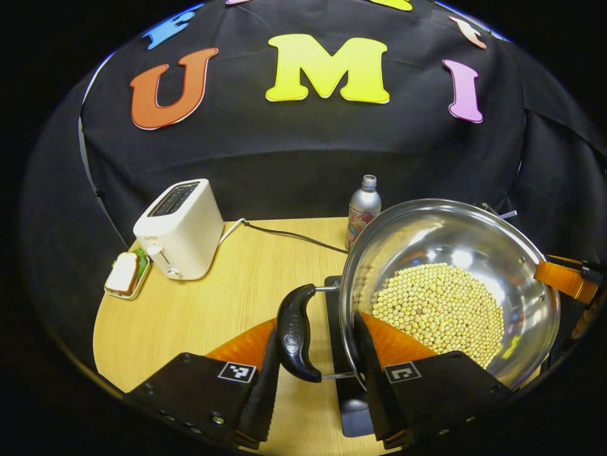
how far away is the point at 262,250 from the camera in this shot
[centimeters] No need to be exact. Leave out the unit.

45

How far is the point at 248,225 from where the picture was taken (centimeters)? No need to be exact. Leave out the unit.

52

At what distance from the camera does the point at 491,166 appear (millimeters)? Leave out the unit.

492

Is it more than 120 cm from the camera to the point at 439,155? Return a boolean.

False

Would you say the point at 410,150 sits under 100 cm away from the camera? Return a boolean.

True

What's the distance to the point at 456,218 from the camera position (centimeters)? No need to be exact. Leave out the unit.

18

